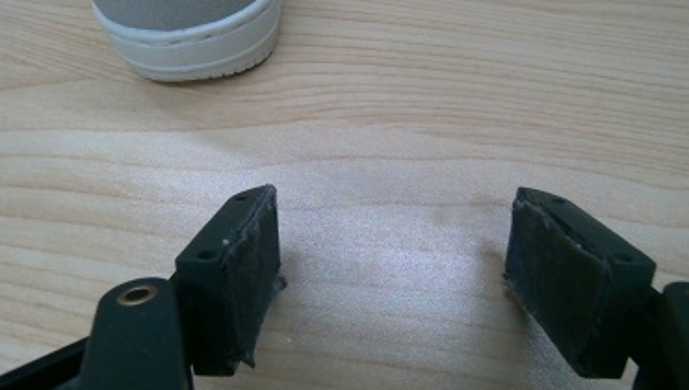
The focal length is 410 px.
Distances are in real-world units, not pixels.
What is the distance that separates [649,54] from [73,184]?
0.659 feet

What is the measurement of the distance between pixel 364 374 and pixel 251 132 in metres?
0.080

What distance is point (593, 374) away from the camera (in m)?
0.064

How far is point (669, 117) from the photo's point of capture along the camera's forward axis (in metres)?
0.130

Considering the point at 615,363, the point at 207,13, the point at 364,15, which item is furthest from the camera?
the point at 364,15

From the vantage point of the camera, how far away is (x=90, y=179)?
124mm

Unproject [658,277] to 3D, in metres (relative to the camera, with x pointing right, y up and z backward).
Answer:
(0.085, -0.022, -0.104)

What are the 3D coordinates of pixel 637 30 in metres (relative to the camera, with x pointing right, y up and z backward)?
(0.114, 0.064, -0.151)

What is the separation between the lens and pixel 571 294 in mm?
68

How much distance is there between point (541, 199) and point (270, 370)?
0.239 ft

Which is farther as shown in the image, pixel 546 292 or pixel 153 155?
pixel 153 155

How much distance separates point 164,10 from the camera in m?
0.116

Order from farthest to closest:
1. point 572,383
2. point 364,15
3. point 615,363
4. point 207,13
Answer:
point 364,15 > point 207,13 > point 572,383 > point 615,363

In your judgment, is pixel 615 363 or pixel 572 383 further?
pixel 572 383

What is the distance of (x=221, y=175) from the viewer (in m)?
0.123

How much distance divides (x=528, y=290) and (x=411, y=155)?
0.186 ft

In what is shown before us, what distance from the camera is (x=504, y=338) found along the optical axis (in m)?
0.098

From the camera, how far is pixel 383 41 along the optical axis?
150mm

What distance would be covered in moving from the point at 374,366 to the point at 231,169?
0.229ft

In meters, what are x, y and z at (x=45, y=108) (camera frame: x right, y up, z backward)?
(-0.099, 0.029, -0.138)

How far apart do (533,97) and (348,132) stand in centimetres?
6.5

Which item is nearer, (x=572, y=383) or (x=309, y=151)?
(x=572, y=383)

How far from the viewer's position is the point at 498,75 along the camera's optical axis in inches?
5.55
